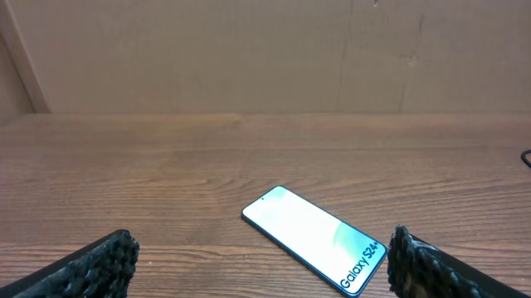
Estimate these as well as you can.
How far apart are the fingertips and the phone near (317,238)? (in centimetres) Answer in a sentence.
That's about 22.0 centimetres.
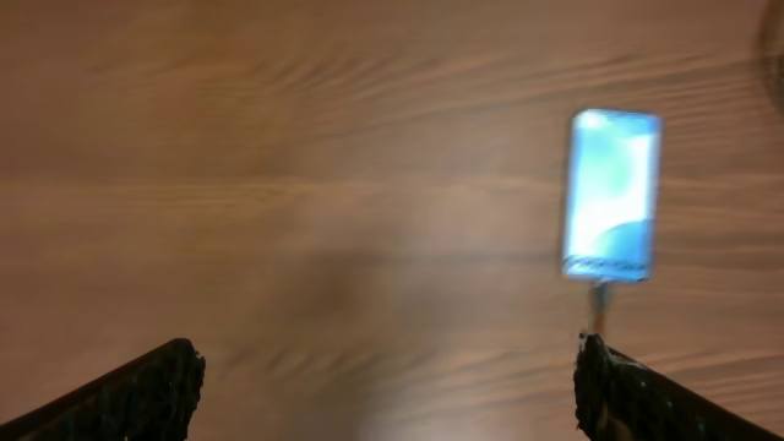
How far apart are the fingertips and the phone? (in centimetres) Answer in a sentence.
That's about 35.2 centimetres.
